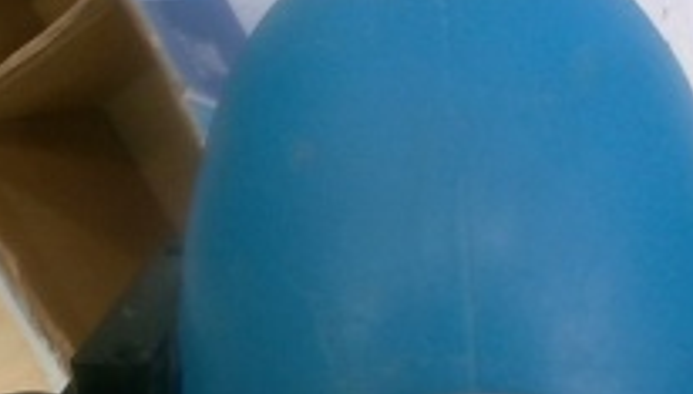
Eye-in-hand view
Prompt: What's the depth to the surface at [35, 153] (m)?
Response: 0.333 meters

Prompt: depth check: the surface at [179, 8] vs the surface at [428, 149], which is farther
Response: the surface at [179, 8]

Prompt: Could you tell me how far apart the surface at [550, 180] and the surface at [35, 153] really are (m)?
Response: 0.306 meters

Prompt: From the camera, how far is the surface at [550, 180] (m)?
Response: 0.072 meters

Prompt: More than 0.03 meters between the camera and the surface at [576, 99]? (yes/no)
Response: yes

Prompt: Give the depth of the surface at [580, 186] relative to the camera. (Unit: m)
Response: 0.072 meters

